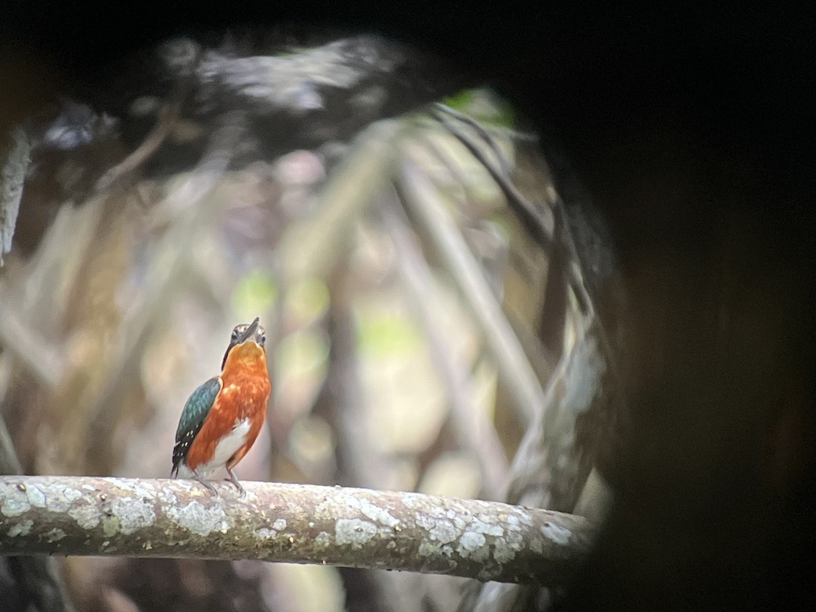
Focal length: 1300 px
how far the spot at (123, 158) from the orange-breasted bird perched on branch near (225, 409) About 166 mm, straight-line.
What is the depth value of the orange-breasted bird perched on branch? 785 mm from the camera.
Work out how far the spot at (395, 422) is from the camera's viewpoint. About 783 mm from the camera.
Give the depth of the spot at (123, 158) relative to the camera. Approximately 800 mm.
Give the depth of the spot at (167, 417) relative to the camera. Estimated at 783 mm.
